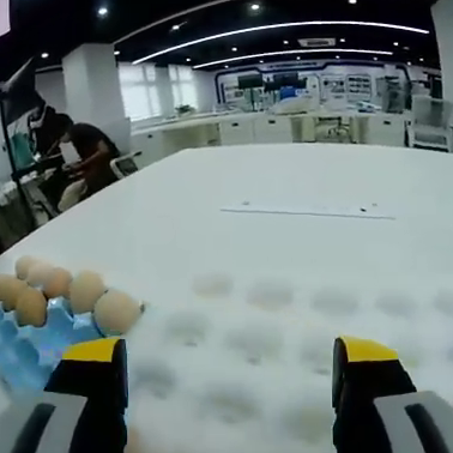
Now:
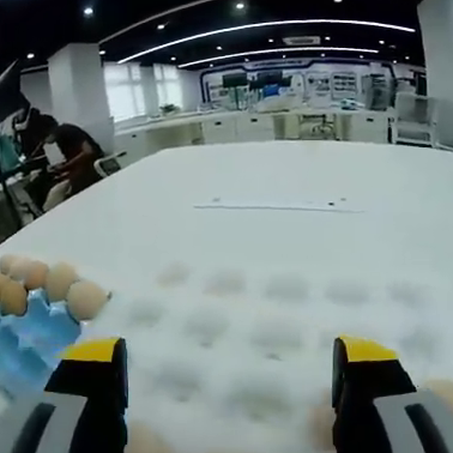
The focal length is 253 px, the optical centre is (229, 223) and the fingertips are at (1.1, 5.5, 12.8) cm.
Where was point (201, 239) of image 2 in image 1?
[231, 244]
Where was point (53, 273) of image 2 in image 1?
[77, 282]
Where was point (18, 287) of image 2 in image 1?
[37, 294]
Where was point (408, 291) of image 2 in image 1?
[437, 300]
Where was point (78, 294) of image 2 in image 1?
[108, 306]
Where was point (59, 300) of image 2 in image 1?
[84, 311]
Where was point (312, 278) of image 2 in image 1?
[347, 287]
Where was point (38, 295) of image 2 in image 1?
[59, 304]
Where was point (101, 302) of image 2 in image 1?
[133, 315]
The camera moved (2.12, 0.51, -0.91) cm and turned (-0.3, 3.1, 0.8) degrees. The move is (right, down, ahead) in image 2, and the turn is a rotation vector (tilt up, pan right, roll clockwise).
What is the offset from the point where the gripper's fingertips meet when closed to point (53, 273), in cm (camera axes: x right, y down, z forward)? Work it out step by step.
In image 1: (77, 282)
Lens distortion: too large to triangulate
Estimated depth: about 21.6 cm
Right of the camera: about -18.6 cm
Down from the camera: about 5.3 cm
Offset = (right, down, depth) - fingertips = (-18.6, 5.3, 21.6) - (1.1, 5.5, 12.8) = (-19.7, -0.2, 8.8) cm
Between the fingers? no
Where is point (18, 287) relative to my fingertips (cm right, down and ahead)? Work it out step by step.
In image 1: (37, 294)
Lens distortion: too large to triangulate
Estimated depth: about 19.7 cm
Right of the camera: about -22.9 cm
Down from the camera: about 6.9 cm
Offset = (right, down, depth) - fingertips = (-22.9, 6.9, 19.7) - (1.1, 5.5, 12.8) = (-24.0, 1.4, 6.9) cm
Between the fingers? no
